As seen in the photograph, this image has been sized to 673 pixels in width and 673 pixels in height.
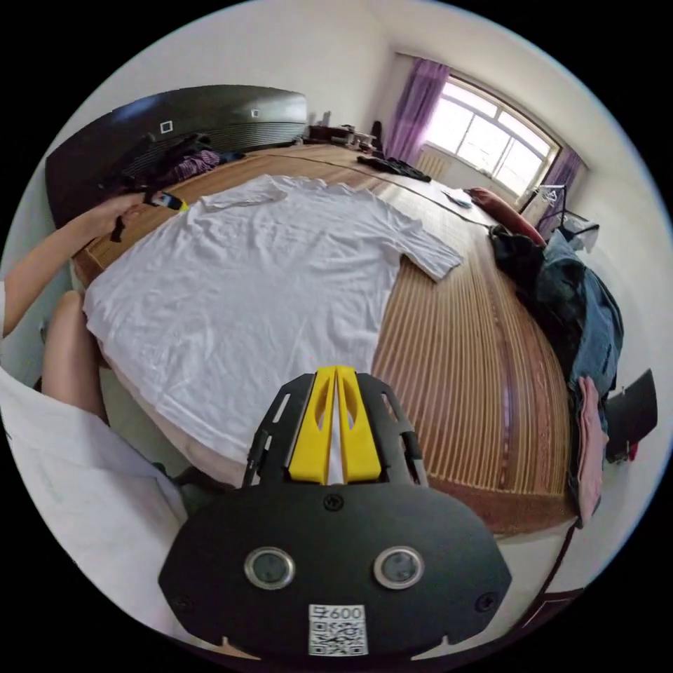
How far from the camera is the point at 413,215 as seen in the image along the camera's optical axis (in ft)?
2.15

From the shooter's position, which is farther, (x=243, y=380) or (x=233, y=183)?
(x=233, y=183)

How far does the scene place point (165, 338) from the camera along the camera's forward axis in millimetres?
259

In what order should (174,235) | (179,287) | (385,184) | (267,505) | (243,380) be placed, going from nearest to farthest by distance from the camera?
(267,505)
(243,380)
(179,287)
(174,235)
(385,184)

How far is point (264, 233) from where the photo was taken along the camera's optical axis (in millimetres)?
426

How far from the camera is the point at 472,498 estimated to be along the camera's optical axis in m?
0.20

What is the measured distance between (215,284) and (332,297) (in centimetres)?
22.8

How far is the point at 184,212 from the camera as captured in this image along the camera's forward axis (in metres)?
0.44

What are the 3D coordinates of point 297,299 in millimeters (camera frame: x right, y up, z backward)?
(-63, 82, -346)

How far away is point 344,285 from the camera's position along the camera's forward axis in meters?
0.39

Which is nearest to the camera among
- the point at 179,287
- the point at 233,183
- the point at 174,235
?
the point at 179,287

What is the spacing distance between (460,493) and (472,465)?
0.05 meters

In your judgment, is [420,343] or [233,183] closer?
[420,343]

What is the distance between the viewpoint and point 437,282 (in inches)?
17.45

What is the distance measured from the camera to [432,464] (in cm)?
23.1

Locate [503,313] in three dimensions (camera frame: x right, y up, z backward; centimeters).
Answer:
(48.2, 9.1, -43.0)

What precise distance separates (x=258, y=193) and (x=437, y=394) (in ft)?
2.58

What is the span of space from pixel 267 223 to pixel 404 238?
39.8 cm

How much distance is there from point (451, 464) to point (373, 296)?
12.93 inches

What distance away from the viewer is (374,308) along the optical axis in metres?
0.37

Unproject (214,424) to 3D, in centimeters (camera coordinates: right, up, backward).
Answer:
(-15.5, -10.3, -21.8)

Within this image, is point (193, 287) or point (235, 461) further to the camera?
point (193, 287)

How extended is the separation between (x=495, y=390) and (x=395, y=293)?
29.2cm
